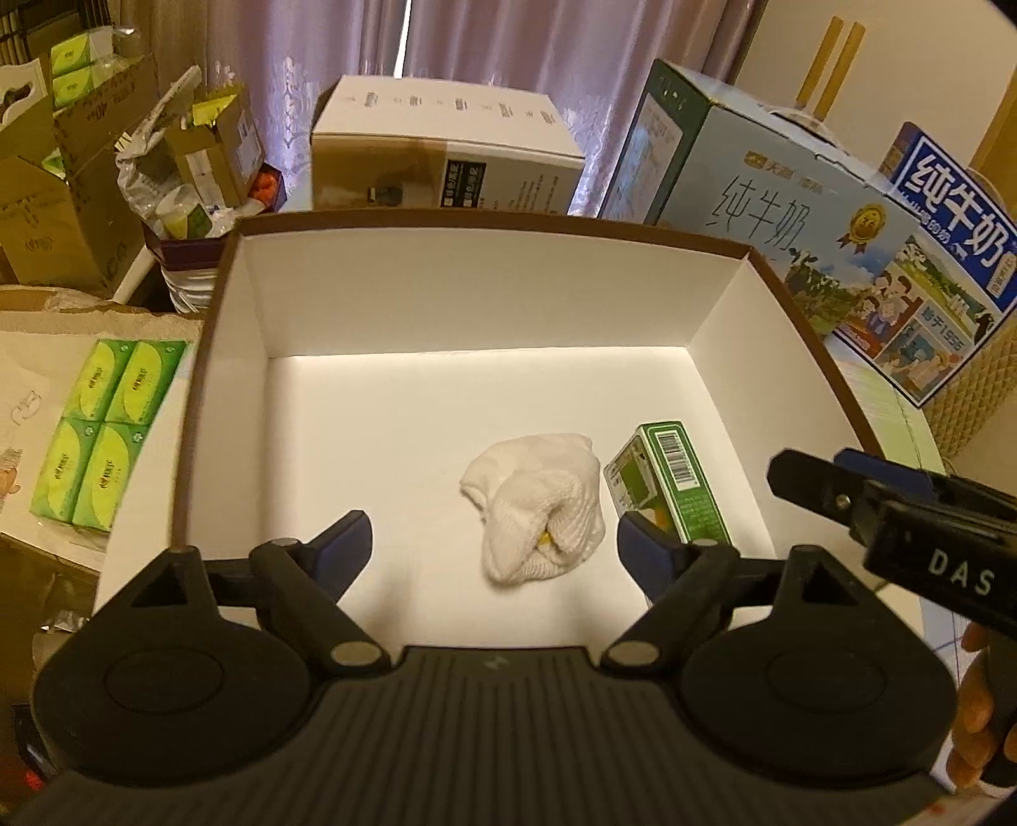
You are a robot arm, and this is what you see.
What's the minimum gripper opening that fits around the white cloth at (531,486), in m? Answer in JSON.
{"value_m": 0.059}
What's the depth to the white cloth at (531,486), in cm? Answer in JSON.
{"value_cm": 22.4}
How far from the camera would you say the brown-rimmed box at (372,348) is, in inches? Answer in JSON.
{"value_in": 12.3}
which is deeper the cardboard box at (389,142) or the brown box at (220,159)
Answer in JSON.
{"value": "brown box"}
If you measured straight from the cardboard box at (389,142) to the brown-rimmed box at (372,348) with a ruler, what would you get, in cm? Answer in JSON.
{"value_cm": 13.7}
